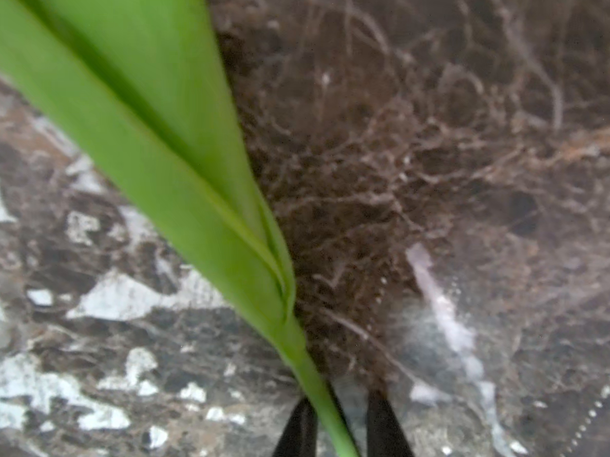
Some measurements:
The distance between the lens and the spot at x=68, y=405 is 0.099 m.
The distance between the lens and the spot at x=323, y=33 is 0.053 m.
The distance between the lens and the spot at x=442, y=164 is 0.059 m.
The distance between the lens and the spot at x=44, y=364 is 0.093 m.
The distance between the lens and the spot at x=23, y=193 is 0.072 m.
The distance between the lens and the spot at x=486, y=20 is 0.049 m.
